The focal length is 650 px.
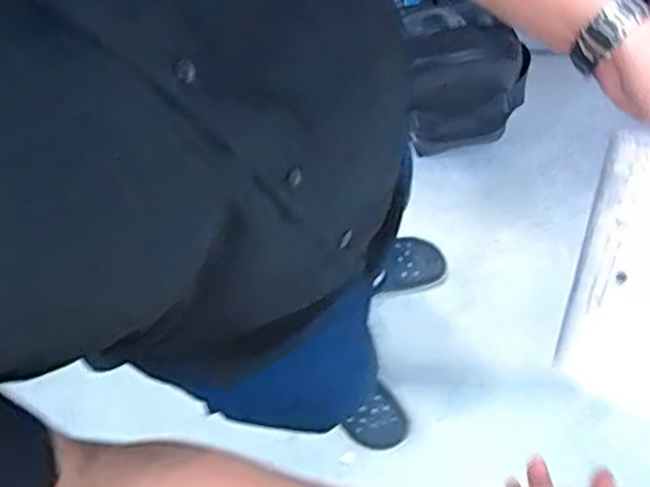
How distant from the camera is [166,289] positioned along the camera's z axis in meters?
0.292

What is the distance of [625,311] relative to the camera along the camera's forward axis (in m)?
0.366

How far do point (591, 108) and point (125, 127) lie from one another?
1.290 meters

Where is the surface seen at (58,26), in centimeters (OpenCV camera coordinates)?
(-7.2, -6.2, 19.2)

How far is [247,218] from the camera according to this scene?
11.83 inches

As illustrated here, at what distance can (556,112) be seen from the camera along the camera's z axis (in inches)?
53.28

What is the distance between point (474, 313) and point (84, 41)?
1222 mm

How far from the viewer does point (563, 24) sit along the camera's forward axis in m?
0.360

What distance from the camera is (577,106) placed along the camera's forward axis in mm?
1327

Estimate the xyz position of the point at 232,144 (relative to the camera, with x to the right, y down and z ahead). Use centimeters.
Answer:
(-3.4, -4.1, 26.5)

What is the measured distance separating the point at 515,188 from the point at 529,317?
27.9 centimetres

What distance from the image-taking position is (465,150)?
4.681 ft

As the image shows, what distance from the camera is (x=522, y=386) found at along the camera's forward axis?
127.4cm

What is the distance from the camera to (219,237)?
295 mm

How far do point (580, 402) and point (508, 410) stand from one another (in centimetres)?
14.6

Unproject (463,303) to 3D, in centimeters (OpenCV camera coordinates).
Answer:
(29.5, 12.0, 135.3)

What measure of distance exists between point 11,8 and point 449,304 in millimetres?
1241
